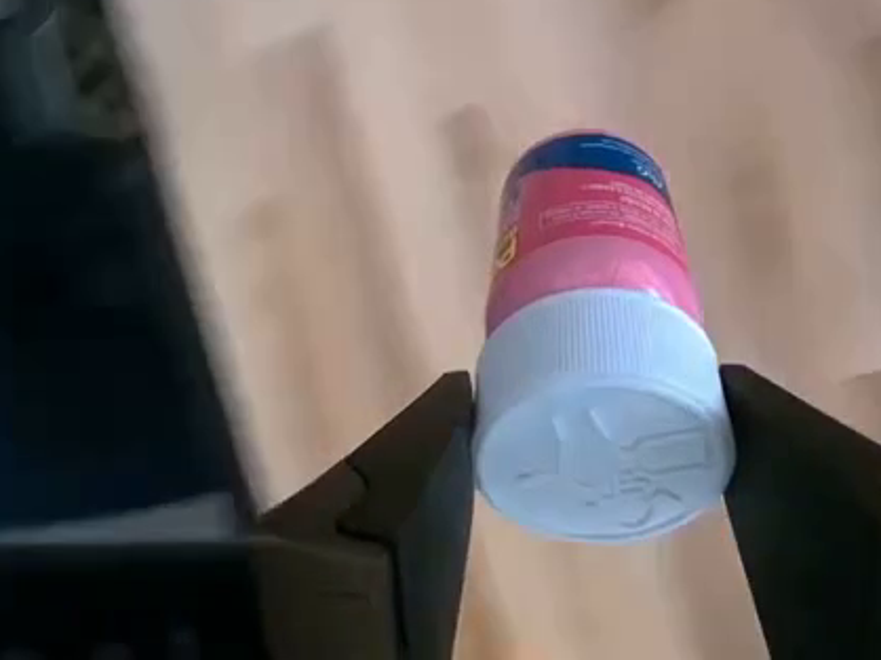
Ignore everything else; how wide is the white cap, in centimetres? 3.2 cm or so.
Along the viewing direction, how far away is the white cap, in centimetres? Roughly 8.8 cm.
